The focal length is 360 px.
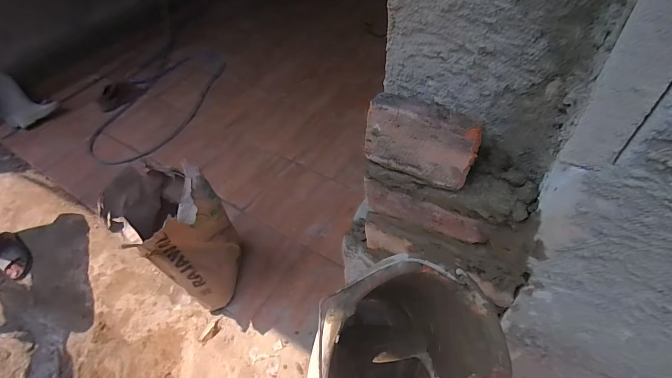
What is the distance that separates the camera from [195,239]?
1.207m

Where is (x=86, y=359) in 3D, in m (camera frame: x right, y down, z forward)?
(-0.973, 0.666, 1.395)

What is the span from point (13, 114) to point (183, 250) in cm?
156.4

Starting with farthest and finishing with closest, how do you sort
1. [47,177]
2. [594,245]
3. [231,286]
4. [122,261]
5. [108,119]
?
[108,119] → [47,177] → [122,261] → [231,286] → [594,245]

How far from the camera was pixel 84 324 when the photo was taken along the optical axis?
1.447 meters

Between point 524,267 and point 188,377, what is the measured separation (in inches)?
47.81

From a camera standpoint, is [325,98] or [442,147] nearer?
[442,147]

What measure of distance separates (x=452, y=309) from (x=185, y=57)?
90.99 inches

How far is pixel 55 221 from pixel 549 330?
2.039 meters

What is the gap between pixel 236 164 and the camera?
5.850 ft

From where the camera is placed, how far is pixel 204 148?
74.28 inches

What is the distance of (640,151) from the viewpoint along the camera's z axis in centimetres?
32.3

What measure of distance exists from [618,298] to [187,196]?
1015 millimetres

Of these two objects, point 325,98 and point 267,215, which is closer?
point 267,215

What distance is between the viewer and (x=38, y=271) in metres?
1.609

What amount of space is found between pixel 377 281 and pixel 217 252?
1014mm

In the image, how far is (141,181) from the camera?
1.130m

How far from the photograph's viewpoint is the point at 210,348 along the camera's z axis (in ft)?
4.233

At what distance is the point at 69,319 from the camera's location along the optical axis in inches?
57.31

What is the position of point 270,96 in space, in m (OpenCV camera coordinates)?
(-0.389, -0.547, 2.131)

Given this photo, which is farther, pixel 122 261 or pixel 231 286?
pixel 122 261

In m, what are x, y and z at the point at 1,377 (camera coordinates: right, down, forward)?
(-1.255, 0.709, 1.346)

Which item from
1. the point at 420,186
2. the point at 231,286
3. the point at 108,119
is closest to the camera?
the point at 420,186
